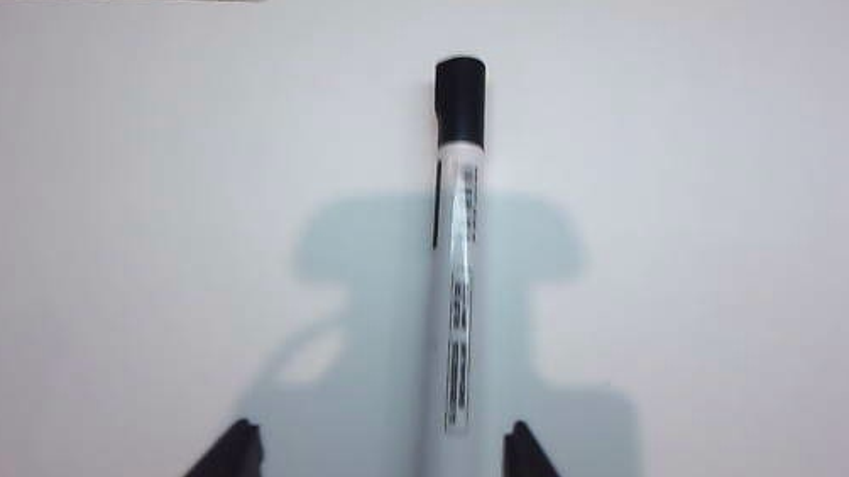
Prompt: Is the black cap at (460, 75) less than 0.086 m from the gripper's fingertips? Yes or no?
Response: no

Prompt: How far are the tips of the gripper jaws from the marker? A rough figure will do.
Response: 0.12 m

